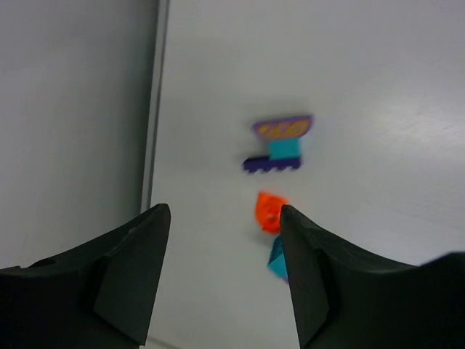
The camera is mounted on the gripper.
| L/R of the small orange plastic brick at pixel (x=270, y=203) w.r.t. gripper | right |
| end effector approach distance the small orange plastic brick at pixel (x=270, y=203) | 10.9cm |
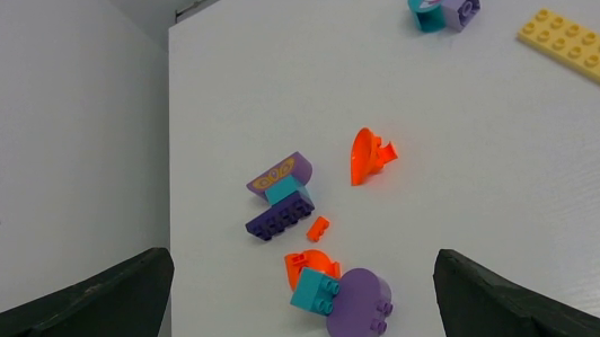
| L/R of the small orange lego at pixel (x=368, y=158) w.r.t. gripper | right |
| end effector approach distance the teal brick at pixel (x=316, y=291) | 8.6cm |
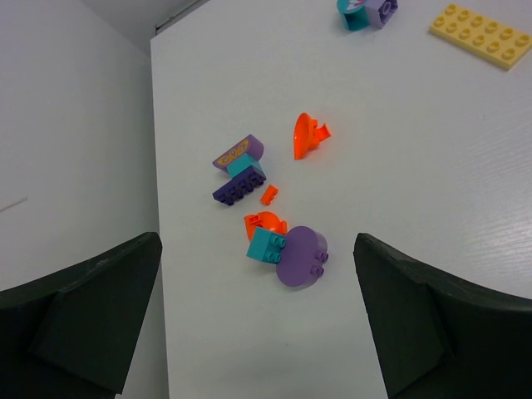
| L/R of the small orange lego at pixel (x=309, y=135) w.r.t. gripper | right |
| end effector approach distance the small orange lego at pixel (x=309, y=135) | 21.8cm |
